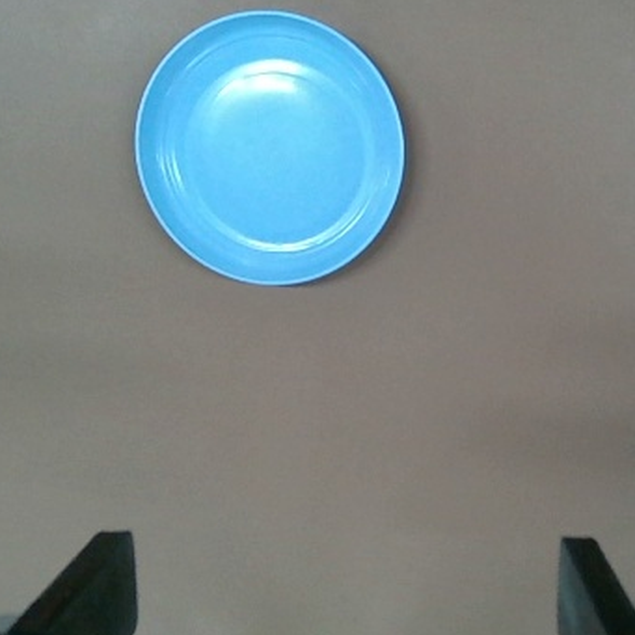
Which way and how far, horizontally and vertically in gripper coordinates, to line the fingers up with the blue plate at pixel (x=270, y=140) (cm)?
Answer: 8.4 cm to the left, 12.9 cm up.
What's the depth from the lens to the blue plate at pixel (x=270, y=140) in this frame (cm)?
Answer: ~54.4 cm.
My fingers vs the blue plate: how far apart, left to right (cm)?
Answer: 8.4 cm to the left.
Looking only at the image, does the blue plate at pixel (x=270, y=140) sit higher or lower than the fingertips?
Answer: Higher.
